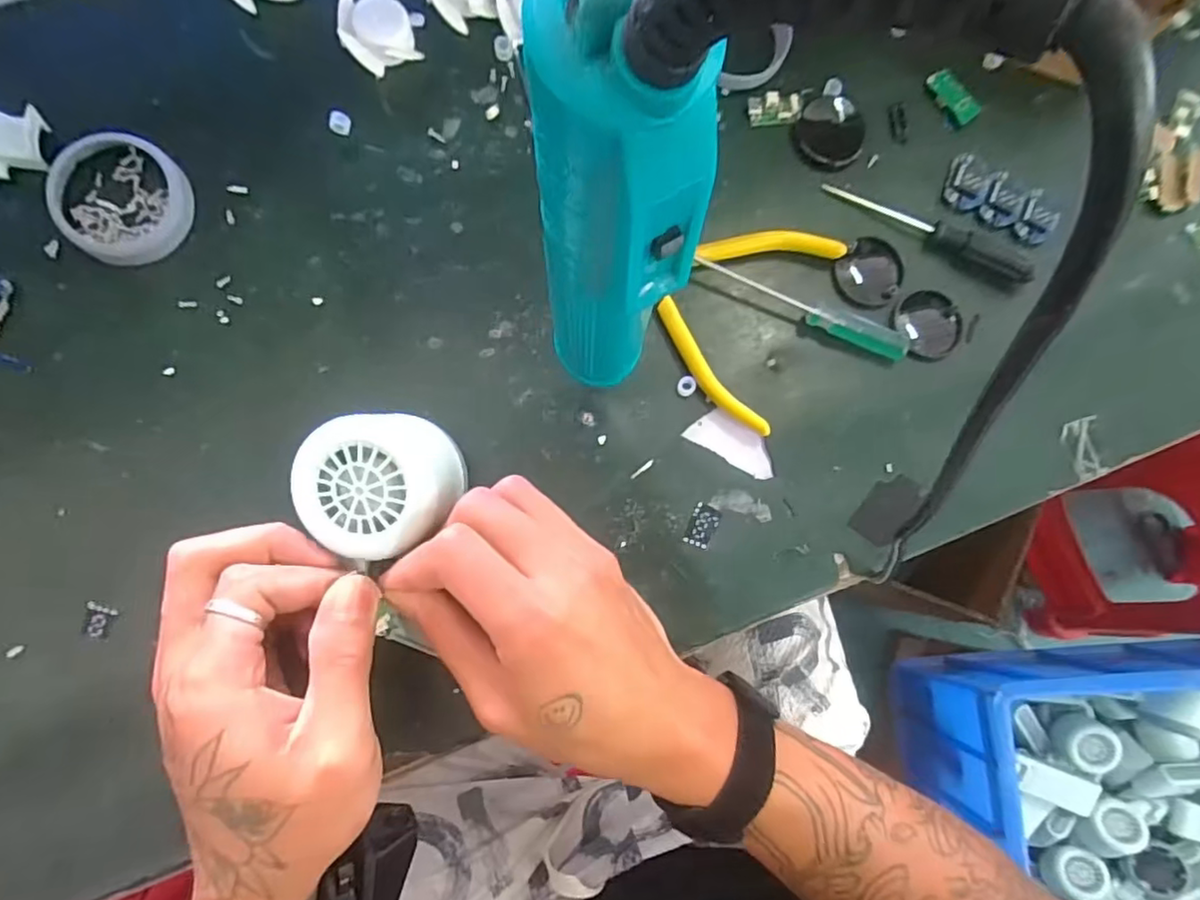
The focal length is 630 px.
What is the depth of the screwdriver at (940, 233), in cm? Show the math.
Edges: (826, 184), (1031, 282)
Actual size parallel to the image plane ≈ 12.0 cm
Size in pixels = √((1031 - 826)² + (282 - 184)²) = 227 px
Distance = focal length · actual size / size in pixels = 630 · 12.0 / 227 = 33.3 cm
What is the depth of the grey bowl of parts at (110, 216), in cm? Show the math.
Edges: (45, 199), (195, 199)
Actual size parallel to the image plane ≈ 7.0 cm
Size in pixels = 195 - 45 = 150 px
Distance = focal length · actual size / size in pixels = 630 · 7.0 / 150 = 29.4 cm
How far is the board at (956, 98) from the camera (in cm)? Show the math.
Edges: (931, 73), (972, 122)
Actual size parallel to the image plane ≈ 3.5 cm
Size in pixels = √((972 - 931)² + (122 - 73)²) = 64 px
Distance = focal length · actual size / size in pixels = 630 · 3.5 / 64 = 34.5 cm
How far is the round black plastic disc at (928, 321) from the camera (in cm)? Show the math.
Edges: (927, 290), (927, 362)
Actual size parallel to the image plane ≈ 3.8 cm
Size in pixels = 362 - 290 = 72 px
Distance = focal length · actual size / size in pixels = 630 · 3.8 / 72 = 33.2 cm
